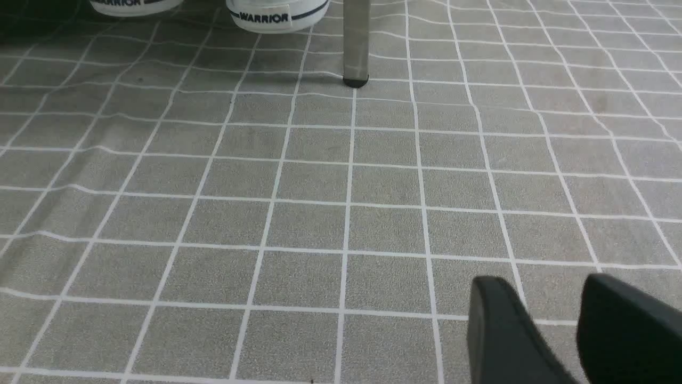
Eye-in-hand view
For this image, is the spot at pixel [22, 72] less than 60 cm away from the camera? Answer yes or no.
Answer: Yes
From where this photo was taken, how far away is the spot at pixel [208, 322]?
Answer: Looks like 24.6 cm.
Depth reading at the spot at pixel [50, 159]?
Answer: About 33.8 cm from the camera.
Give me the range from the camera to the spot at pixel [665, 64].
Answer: I'd say 42.1 cm.
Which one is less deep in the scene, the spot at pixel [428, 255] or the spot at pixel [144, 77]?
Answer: The spot at pixel [428, 255] is closer.
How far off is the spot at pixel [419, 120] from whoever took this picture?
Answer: I'd estimate 36.7 cm.
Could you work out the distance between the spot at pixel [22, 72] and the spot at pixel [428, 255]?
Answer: Best guess: 38.5 cm.
